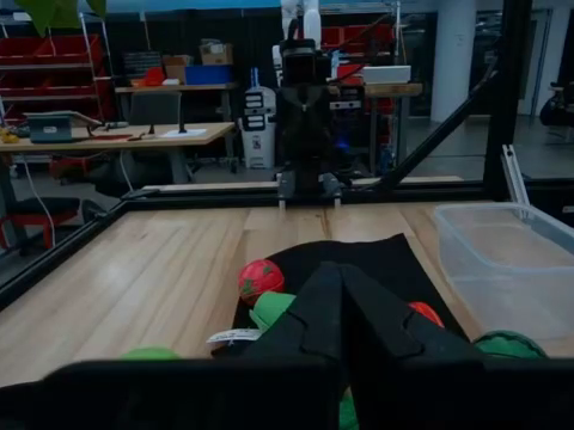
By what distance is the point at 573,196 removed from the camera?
29.93 inches

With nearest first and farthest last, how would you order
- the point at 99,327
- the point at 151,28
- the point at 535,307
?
the point at 535,307, the point at 99,327, the point at 151,28

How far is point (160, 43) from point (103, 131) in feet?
7.795

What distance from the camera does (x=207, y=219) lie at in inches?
28.37

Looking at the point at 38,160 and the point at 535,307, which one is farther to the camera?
the point at 38,160

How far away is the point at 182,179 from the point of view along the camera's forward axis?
246.4cm

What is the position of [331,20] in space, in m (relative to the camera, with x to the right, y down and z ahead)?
(0.496, -2.133, 4.228)

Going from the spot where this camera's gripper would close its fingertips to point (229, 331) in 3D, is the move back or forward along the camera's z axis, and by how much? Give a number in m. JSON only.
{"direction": "forward", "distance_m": 0.281}

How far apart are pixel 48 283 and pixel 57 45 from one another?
14.044 ft

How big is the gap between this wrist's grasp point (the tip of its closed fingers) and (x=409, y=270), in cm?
41.6

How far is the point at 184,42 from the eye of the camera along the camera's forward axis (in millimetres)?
4261

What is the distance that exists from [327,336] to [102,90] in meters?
4.470

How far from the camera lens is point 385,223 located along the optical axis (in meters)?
0.660

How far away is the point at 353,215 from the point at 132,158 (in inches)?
81.52

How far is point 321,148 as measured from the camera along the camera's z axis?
28.24 inches

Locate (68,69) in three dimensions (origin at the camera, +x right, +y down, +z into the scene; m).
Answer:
(-2.142, -1.429, 3.884)

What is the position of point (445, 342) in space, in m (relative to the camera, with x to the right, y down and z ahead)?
(0.026, 0.021, 0.062)

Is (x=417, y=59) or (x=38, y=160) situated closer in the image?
(x=38, y=160)

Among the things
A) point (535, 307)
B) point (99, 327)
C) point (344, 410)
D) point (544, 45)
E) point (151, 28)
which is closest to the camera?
point (344, 410)

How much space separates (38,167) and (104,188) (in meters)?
1.593

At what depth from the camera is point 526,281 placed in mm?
319

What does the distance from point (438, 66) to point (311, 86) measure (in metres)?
4.724

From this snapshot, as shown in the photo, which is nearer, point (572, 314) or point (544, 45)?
point (572, 314)

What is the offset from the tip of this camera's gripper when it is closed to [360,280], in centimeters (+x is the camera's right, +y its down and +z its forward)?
(0.3, -0.4, -1.7)

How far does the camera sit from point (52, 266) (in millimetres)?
544

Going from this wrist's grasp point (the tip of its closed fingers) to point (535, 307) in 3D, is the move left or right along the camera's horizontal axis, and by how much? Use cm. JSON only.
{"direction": "right", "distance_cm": 20.9}

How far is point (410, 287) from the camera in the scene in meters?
0.457
